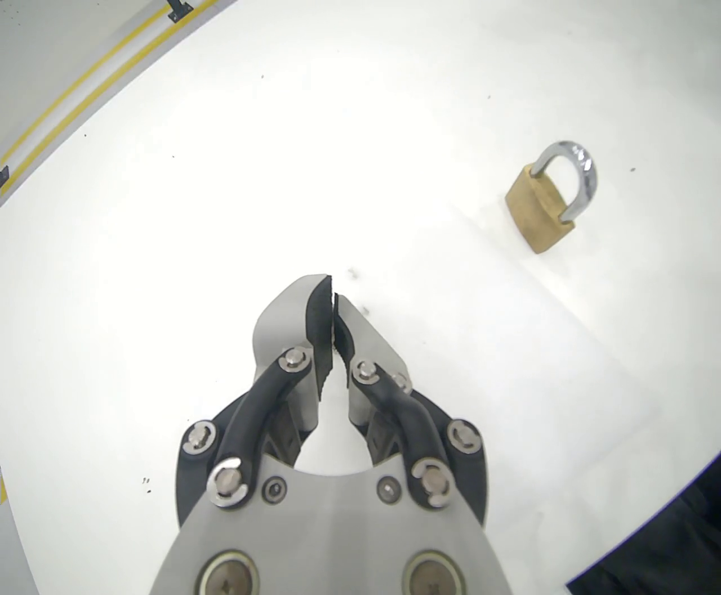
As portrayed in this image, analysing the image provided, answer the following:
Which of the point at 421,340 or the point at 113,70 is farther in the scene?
the point at 113,70

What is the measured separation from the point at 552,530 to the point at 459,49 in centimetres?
34.6

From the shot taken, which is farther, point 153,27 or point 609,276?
point 153,27

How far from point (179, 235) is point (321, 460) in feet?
0.690

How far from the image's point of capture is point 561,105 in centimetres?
18.5

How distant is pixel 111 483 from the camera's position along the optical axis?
19.4cm

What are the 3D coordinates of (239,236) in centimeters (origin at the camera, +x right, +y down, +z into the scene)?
(-8.2, -5.1, 21.5)

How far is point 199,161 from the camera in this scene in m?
0.242

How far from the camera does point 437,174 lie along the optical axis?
0.191 m

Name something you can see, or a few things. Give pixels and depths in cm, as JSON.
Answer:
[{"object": "white table", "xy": [226, 169], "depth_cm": 23.3}, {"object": "brass padlock", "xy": [543, 210], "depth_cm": 14.1}]

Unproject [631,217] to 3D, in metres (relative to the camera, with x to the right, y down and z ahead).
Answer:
(0.188, -0.054, 0.160)

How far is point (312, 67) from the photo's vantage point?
0.240m

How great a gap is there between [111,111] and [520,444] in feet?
1.667

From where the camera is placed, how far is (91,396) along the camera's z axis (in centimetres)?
21.3

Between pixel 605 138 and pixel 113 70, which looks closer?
pixel 605 138

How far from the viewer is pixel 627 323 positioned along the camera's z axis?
0.148 m

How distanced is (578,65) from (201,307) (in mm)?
352

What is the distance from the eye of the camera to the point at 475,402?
15.6 centimetres
